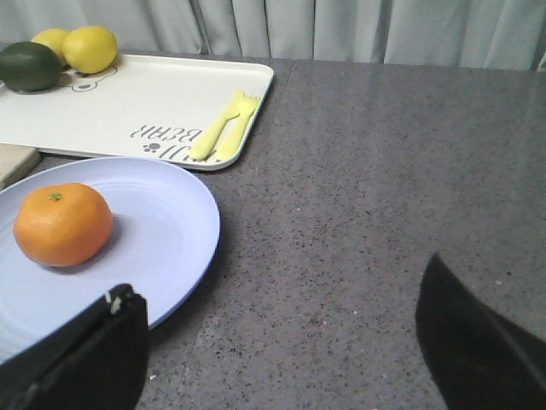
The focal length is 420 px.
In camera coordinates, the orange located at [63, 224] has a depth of 32.6 cm.
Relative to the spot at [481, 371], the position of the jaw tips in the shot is higher.
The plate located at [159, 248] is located 27.7 cm from the end effector's fingertips.
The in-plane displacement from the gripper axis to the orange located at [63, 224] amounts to 16.4 cm left and 6.4 cm down.
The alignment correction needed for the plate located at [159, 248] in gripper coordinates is 10.3 cm left and 10.4 cm down.
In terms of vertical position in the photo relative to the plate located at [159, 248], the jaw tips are further down.
